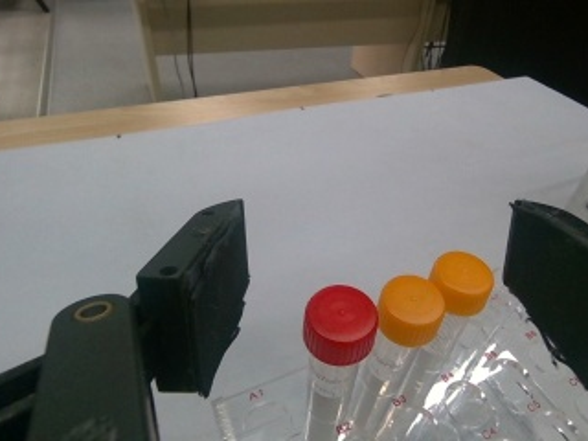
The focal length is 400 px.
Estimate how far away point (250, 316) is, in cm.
25.5
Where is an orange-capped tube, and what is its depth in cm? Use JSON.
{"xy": [410, 307], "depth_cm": 12.3}
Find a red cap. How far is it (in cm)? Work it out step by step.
Location: (340, 315)
Opposite edges: (340, 285), (340, 364)
Apparent size = 364 - 285 = 79 px
Real size: about 2.2 cm
Depth = focal length * real size / apparent size = 400 * 2.2 / 79 = 11.1 cm
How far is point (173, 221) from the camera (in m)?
0.314
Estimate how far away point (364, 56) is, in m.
2.319
